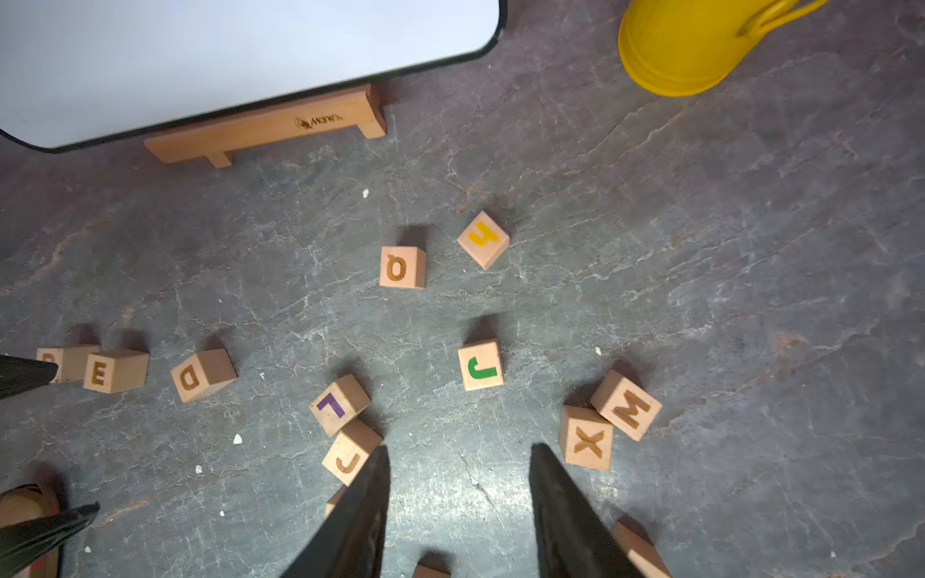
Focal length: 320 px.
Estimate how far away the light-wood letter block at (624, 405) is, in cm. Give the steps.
Real size ≈ 2.9 cm
Opposite edges: (612, 422), (638, 386)
Apparent size = √((638 - 612)² + (422 - 386)²) = 44 px
Distance = focal length × real size / apparent size = 320 × 2.9 / 44 = 21.1 cm
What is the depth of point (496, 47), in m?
0.28
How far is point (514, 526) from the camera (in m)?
0.26
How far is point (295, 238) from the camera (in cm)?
30.2
